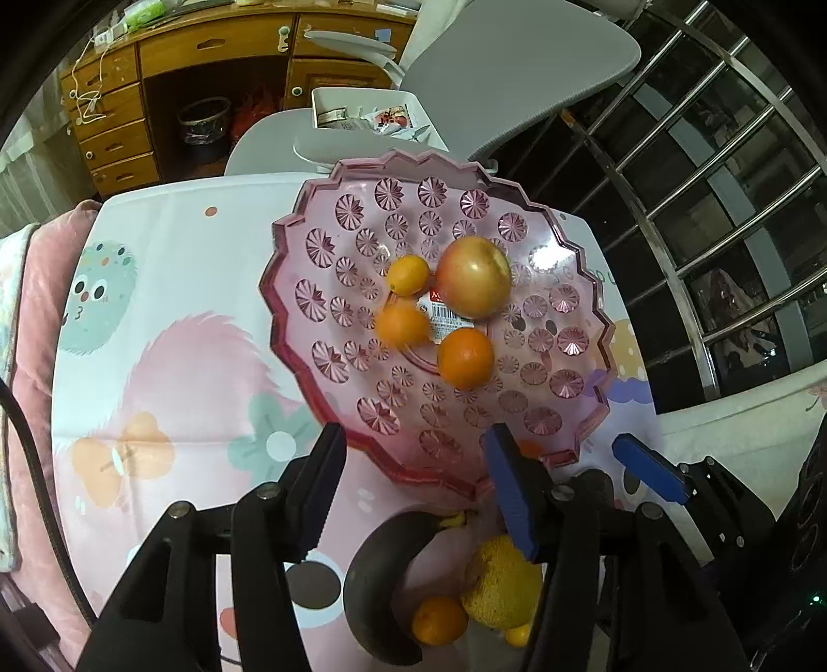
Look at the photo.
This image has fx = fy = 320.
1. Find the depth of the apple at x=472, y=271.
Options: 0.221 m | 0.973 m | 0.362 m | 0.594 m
0.221 m
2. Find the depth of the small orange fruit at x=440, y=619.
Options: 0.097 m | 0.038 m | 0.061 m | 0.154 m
0.154 m
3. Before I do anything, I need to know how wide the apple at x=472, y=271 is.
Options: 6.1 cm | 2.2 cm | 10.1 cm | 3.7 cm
6.1 cm
